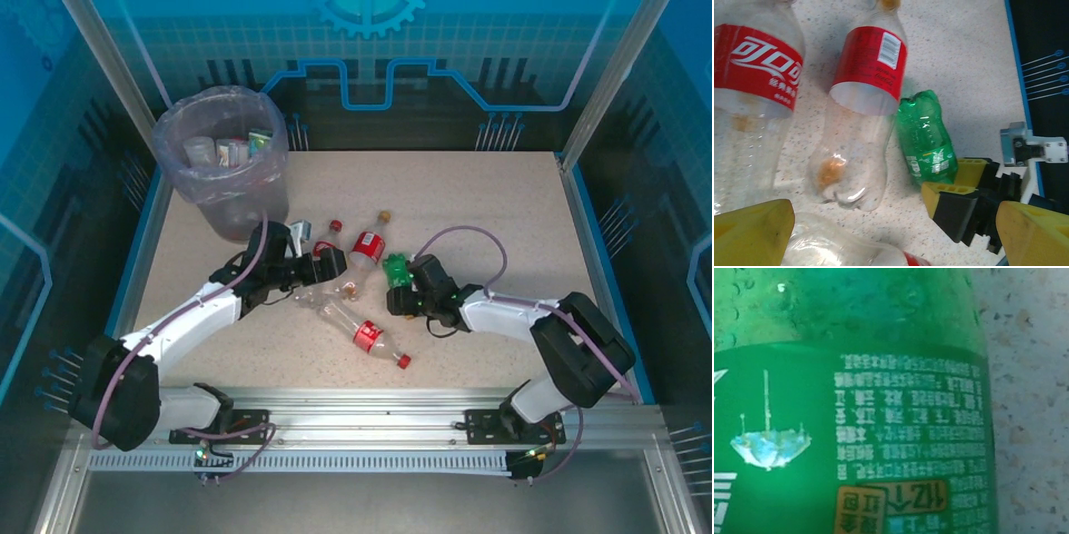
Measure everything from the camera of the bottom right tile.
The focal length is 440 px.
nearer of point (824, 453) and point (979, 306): point (824, 453)
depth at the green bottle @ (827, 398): 6.9 cm
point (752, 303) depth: 7.3 cm
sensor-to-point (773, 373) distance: 7.0 cm
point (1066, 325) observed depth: 11.6 cm
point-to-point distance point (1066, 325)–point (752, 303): 7.9 cm
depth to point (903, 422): 7.3 cm
